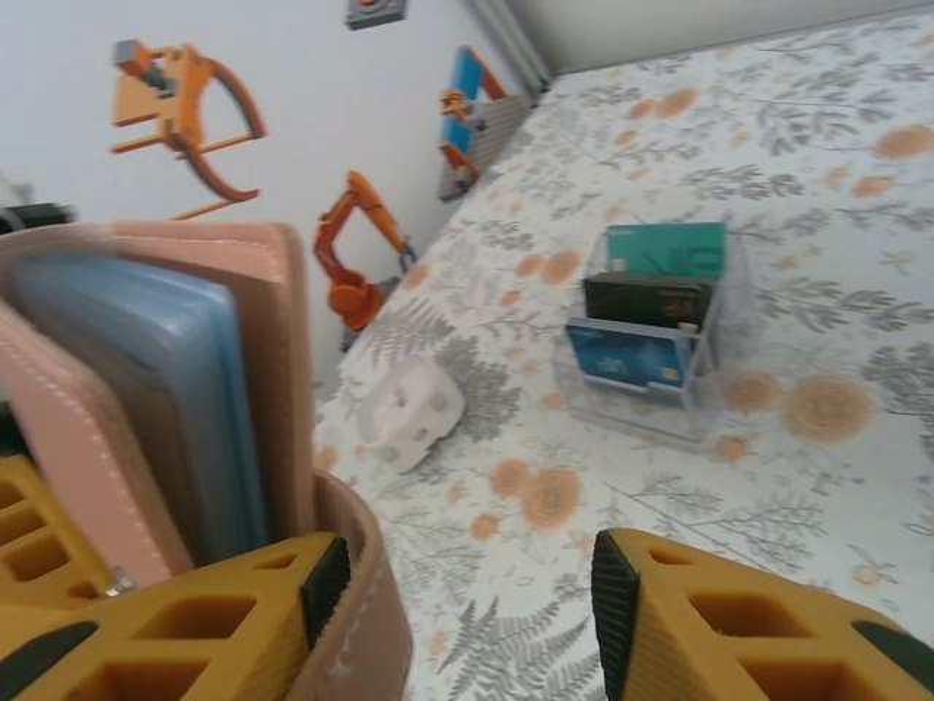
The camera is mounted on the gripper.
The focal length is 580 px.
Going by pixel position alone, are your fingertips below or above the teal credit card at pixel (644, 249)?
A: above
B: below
B
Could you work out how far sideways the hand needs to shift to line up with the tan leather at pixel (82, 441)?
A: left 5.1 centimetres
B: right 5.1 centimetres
A
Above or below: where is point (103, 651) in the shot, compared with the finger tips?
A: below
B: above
A
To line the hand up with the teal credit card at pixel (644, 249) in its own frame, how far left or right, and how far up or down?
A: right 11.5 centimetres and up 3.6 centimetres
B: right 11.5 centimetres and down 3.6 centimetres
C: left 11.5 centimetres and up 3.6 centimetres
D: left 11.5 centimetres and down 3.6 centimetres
B
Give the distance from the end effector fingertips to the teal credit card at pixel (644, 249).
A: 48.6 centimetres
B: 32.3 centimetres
B
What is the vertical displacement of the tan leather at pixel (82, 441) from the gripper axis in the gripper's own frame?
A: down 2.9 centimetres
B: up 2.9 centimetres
B
